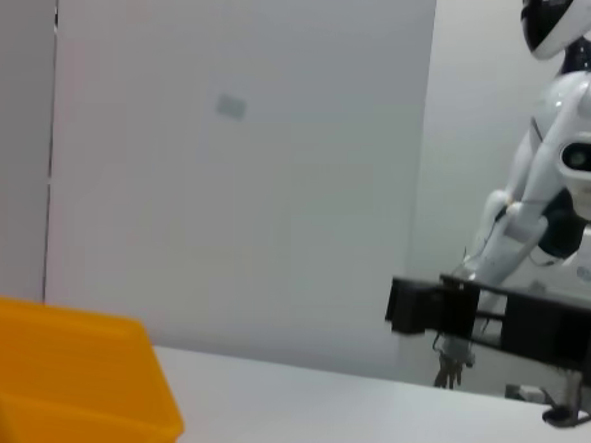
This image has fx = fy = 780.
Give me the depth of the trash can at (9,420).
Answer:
357 mm
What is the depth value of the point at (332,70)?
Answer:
828 mm
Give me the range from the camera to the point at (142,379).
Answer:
485 mm
